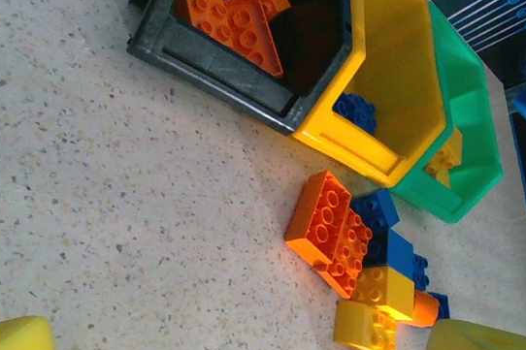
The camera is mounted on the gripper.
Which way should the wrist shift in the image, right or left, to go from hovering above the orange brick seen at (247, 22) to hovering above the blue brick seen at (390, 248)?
right
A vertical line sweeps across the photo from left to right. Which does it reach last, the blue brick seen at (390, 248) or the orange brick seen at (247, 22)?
the blue brick
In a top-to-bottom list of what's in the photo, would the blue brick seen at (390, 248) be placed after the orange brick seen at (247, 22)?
yes
